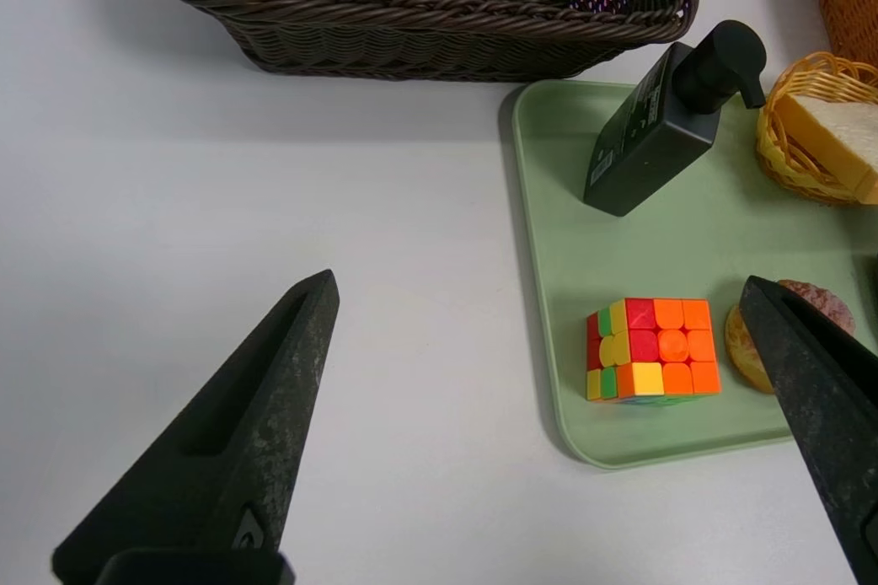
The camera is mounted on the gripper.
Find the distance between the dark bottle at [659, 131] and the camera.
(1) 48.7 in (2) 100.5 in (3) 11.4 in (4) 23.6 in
3
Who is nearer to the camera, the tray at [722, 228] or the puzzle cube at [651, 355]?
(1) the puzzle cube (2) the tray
1
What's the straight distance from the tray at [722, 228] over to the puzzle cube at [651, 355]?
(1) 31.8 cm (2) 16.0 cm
2
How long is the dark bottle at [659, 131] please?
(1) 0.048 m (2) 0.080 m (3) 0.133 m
3
